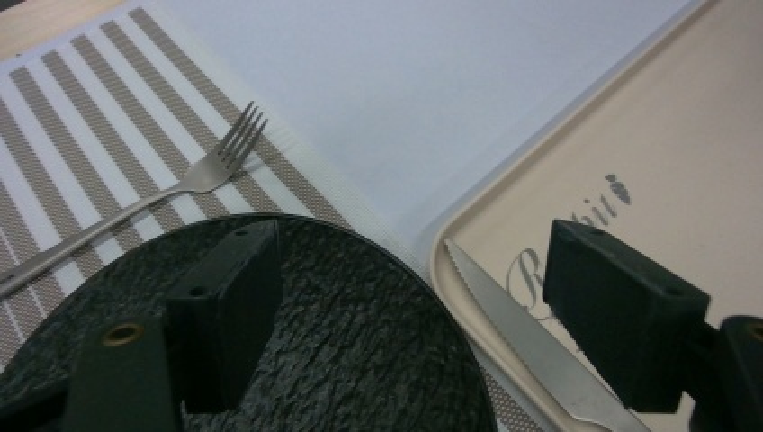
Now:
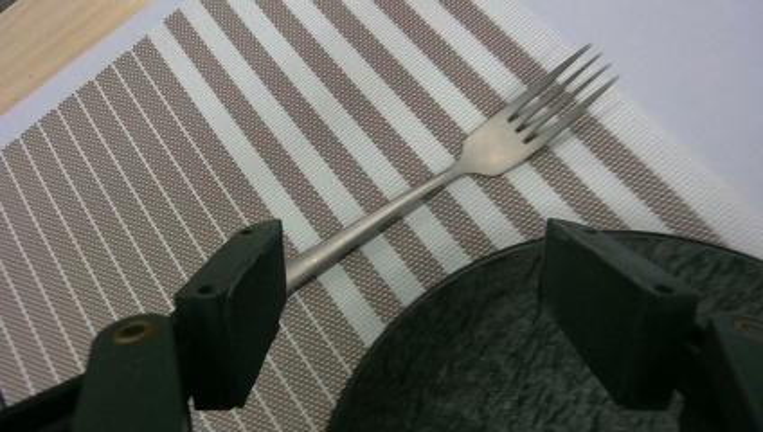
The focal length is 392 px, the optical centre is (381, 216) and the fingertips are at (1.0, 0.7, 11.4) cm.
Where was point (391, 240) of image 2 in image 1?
[121, 241]
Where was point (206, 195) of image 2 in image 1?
out of view
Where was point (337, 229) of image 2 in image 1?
[76, 232]
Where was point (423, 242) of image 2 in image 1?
[145, 241]
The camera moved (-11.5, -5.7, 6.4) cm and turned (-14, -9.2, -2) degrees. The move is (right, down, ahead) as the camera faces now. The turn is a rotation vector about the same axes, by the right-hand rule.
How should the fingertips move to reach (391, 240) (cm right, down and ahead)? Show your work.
Same point in image 1: (121, 241)
Lens distortion: small
Without the rotation = (121, 241) rotated by (14, 9.2, 2) degrees = (201, 139)
Shift in x = 201 - 391 = -190 px
Pixels from centre = 201 - 381 = -180 px
Depth = (focal length · move right - pixels from centre · move ahead) / shift = (392 · (-11.5) - (-180) · 6.4) / (-190) = (-4508 - (-1152)) / (-190) = -3356 / (-190) = 17.7 cm
Right of the camera = (x - centre x) · depth / focal length = (391 - 381) · 17.7 / 392 = 0.5 cm
Down from the camera = (y - centre y) · depth / focal length = (240 - 216) · 17.7 / 392 = 1.1 cm
From the fingertips = (right, down, depth) - fingertips = (0.5, 1.1, 17.7) - (1.0, 0.7, 11.4) = (-0.5, 0.4, 6.3) cm
Would the fingertips close on that exact spot? no
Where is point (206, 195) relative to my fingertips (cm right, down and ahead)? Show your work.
Same point in image 1: out of view, so can't triangulate
Depth ≈ 19.1 cm
Right of the camera = (x - centre x) · depth / focal length = (206 - 381) · 19.1 / 392 = -8.5 cm
Down from the camera = (y - centre y) · depth / focal length = (195 - 216) · 19.1 / 392 = -1.0 cm
From the fingertips = (right, down, depth) - fingertips = (-8.5, -1.0, 19.1) - (1.0, 0.7, 11.4) = (-9.5, -1.7, 7.7) cm
Would the fingertips close on that exact spot? no
